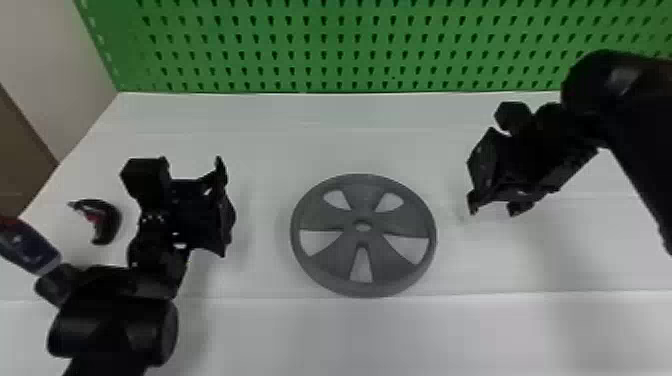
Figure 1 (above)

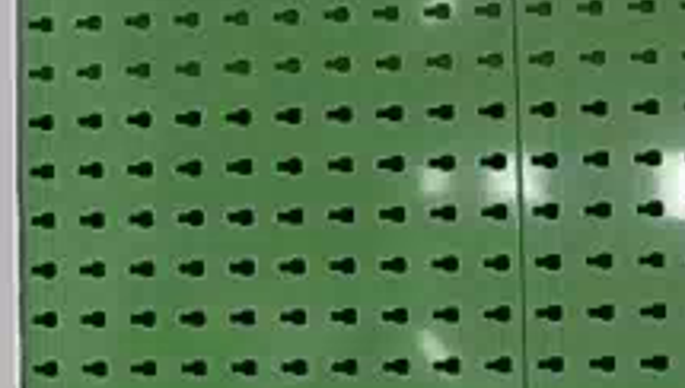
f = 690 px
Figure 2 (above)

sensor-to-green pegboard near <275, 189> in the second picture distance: 26.8 inches.
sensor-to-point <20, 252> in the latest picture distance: 25.7 inches.
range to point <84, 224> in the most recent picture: 26.0 inches.
